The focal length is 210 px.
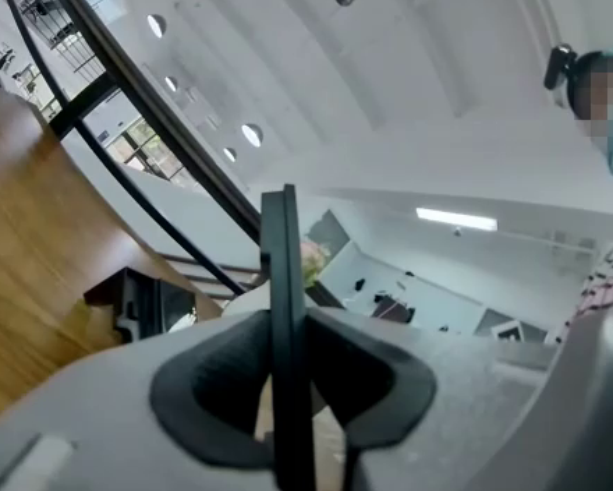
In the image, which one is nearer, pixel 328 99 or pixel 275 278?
pixel 275 278

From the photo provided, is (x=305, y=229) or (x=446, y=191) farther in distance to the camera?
(x=305, y=229)

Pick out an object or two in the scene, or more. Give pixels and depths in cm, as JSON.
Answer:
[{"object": "handset", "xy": [284, 311], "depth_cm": 10.9}]

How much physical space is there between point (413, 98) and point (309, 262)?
3410 millimetres

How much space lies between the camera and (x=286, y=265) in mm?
114

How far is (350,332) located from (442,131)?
318.2 cm

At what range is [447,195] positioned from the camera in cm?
188.1

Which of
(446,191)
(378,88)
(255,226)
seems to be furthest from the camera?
(378,88)

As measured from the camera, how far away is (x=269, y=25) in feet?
8.41

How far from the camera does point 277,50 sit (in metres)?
3.01

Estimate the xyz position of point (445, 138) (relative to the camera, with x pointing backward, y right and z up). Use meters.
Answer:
(-2.206, 1.771, 1.244)

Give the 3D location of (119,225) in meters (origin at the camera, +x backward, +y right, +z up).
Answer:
(-0.403, -0.463, 0.033)

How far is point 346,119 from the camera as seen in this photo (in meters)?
3.63

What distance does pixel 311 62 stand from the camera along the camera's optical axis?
9.639ft

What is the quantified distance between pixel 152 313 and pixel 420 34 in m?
3.44

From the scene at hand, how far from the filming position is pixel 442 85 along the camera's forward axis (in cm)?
213.2

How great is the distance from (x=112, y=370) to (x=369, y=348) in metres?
0.09

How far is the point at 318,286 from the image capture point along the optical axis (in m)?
0.96
